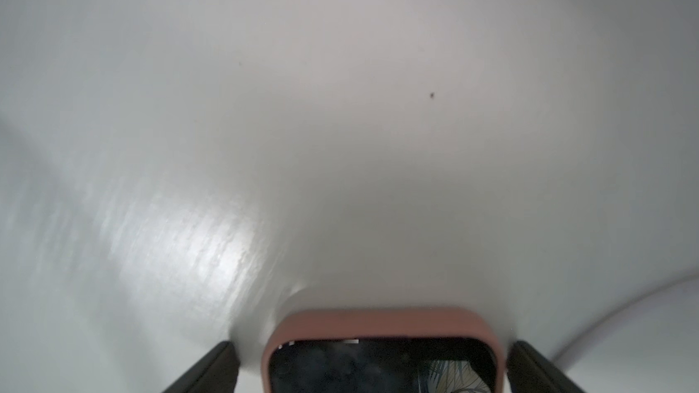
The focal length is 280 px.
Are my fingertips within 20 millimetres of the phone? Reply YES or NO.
YES
